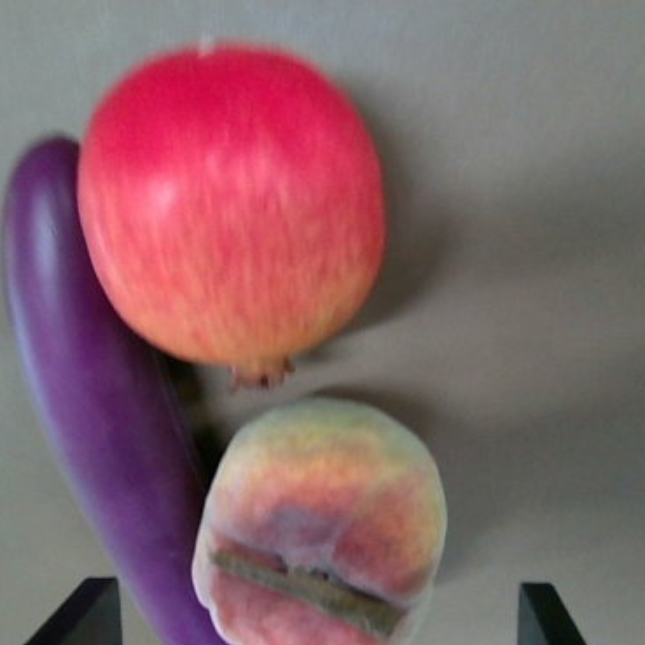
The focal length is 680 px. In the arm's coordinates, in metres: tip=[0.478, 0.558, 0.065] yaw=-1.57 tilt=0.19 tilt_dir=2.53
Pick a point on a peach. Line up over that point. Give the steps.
Peach: at (320, 537)
Where the gripper would land: (331, 575)
Gap right in the picture ≈ -0.003 m
Gap up in the picture ≈ 0.011 m
Picture right, in the arm's axes = (cos(yaw), sin(yaw)) = (cos(-1.57), sin(-1.57)) = (0.001, -1.000)
Picture up, in the arm's axes = (-sin(yaw), cos(yaw)) = (1.000, 0.001)
Move = gap right × picture right + gap up × picture up = -0.003 × (0.001, -1.000) + 0.011 × (1.000, 0.001) = (0.011, 0.003) m
New position = tip + move = (0.478, 0.558) + (0.011, 0.003) = (0.489, 0.561) m
Length of the move = √(0.011² + 0.003²) = 0.011 m
Lined up to begin with (within 0.02 m)? 0.011 < 0.02, so yes
